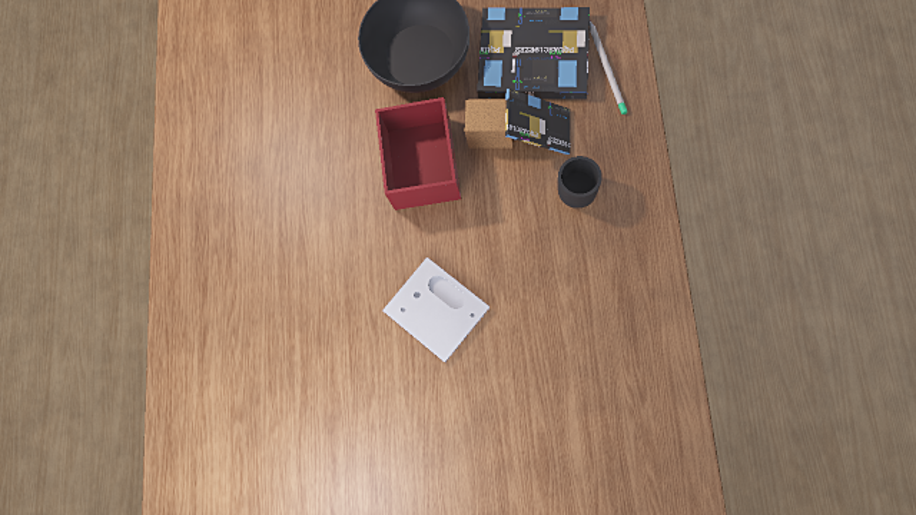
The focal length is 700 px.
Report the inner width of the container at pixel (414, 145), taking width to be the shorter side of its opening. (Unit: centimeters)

8 cm

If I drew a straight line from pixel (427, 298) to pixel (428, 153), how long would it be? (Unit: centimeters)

20 cm

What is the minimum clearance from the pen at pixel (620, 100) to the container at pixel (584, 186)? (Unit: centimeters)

9 cm

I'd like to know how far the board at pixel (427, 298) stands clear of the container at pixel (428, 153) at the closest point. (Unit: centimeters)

7 cm

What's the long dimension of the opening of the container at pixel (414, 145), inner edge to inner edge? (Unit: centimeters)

11 cm

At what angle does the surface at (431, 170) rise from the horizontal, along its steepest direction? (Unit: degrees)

0 degrees

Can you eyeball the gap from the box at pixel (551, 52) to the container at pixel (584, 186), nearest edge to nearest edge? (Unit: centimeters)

10 cm

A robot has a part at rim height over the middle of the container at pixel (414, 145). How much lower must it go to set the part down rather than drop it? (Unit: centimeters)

6 cm

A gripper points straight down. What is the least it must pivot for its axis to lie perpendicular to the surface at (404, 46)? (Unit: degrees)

0 degrees

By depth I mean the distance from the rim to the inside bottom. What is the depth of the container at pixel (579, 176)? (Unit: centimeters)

4 cm

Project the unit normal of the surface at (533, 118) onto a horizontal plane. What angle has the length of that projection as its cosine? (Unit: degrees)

53 degrees

